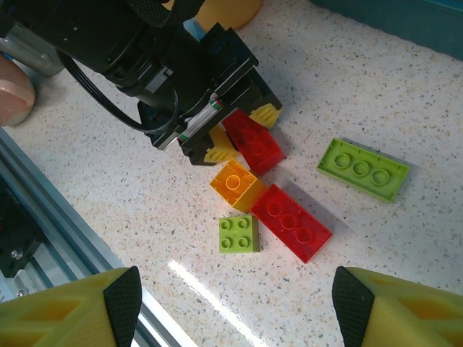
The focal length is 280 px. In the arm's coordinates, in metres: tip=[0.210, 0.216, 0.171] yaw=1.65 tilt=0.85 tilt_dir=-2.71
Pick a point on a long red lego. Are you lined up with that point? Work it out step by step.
Long red lego: at (291, 221)
Where the gripper would land if lowered straight down: (306, 275)
Offset right in the picture ≈ -0.006 m
Offset up in the picture ≈ 0.042 m
Picture right, in the arm's axes = (cos(yaw), sin(yaw)) = (cos(1.65), sin(1.65)) = (-0.079, 0.997)
Picture up, in the arm's axes = (-sin(yaw), cos(yaw)) = (-0.997, -0.079)
Move = offset right × picture right + offset up × picture up = -0.006 × (-0.079, 0.997) + 0.042 × (-0.997, -0.079) = (-0.041, -0.009) m
Goal = tip + move = (0.210, 0.216) + (-0.041, -0.009) = (0.169, 0.207) m
Length of the move = √((-0.041)² + (-0.009)²) = 0.042 m
Lined up (within 0.02 m)? 0.042 ≥ 0.02, so no
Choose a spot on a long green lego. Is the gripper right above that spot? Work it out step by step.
Long green lego: at (363, 168)
Where the gripper would land if lowered straight down: (306, 275)
Offset right in the picture ≈ 0.055 m
Offset up in the picture ≈ 0.084 m
Picture right, in the arm's axes = (cos(yaw), sin(yaw)) = (cos(1.65), sin(1.65)) = (-0.079, 0.997)
Picture up, in the arm's axes = (-sin(yaw), cos(yaw)) = (-0.997, -0.079)
Move = offset right × picture right + offset up × picture up = 0.055 × (-0.079, 0.997) + 0.084 × (-0.997, -0.079) = (-0.088, 0.048) m
Goal = tip + move = (0.210, 0.216) + (-0.088, 0.048) = (0.122, 0.264) m
Length of the move = √((-0.088)² + 0.048²) = 0.100 m
Lined up (within 0.02 m)? 0.100 ≥ 0.02, so no
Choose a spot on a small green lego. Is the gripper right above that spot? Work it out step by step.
Small green lego: at (239, 232)
Where the gripper would land if lowered straight down: (306, 275)
Offset right in the picture ≈ -0.052 m
Offset up in the picture ≈ 0.036 m
Picture right, in the arm's axes = (cos(yaw), sin(yaw)) = (cos(1.65), sin(1.65)) = (-0.079, 0.997)
Picture up, in the arm's axes = (-sin(yaw), cos(yaw)) = (-0.997, -0.079)
Move = offset right × picture right + offset up × picture up = -0.052 × (-0.079, 0.997) + 0.036 × (-0.997, -0.079) = (-0.032, -0.055) m
Goal = tip + move = (0.210, 0.216) + (-0.032, -0.055) = (0.178, 0.161) m
Length of the move = √((-0.032)² + (-0.055)²) = 0.064 m
Lined up (within 0.02 m)? 0.064 ≥ 0.02, so no
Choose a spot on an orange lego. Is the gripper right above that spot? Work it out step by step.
Orange lego: at (236, 183)
Where the gripper would land if lowered straight down: (306, 275)
Offset right in the picture ≈ -0.046 m
Offset up in the picture ≈ 0.074 m
Picture right, in the arm's axes = (cos(yaw), sin(yaw)) = (cos(1.65), sin(1.65)) = (-0.079, 0.997)
Picture up, in the arm's axes = (-sin(yaw), cos(yaw)) = (-0.997, -0.079)
Move = offset right × picture right + offset up × picture up = -0.046 × (-0.079, 0.997) + 0.074 × (-0.997, -0.079) = (-0.070, -0.052) m
Goal = tip + move = (0.210, 0.216) + (-0.070, -0.052) = (0.140, 0.164) m
Length of the move = √((-0.070)² + (-0.052)²) = 0.087 m
Lined up (within 0.02 m)? 0.087 ≥ 0.02, so no
